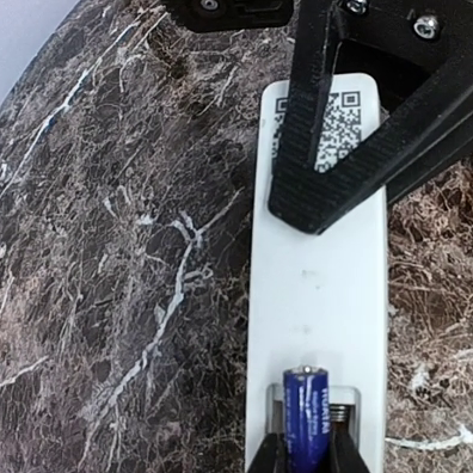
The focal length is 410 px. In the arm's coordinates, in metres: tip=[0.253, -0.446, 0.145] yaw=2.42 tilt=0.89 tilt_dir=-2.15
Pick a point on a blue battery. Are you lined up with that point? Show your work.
Blue battery: at (306, 384)
Where the gripper would land, going straight down: (307, 447)
Gap right in the picture: about 0.002 m
Gap up in the picture: about 0.015 m
Picture right, in the arm's axes = (cos(yaw), sin(yaw)) = (cos(2.42), sin(2.42)) = (-0.751, 0.661)
Picture up, in the arm's axes = (-sin(yaw), cos(yaw)) = (-0.661, -0.751)
Move = gap right * picture right + gap up * picture up = 0.002 * (-0.751, 0.661) + 0.015 * (-0.661, -0.751) = (-0.011, -0.010) m
New position = tip + move = (0.253, -0.446) + (-0.011, -0.010) = (0.242, -0.456) m
Length of the move = sqrt((-0.011)^2 + (-0.010)^2) = 0.015 m
Lined up (within 0.02 m)? 0.015 < 0.02, so yes
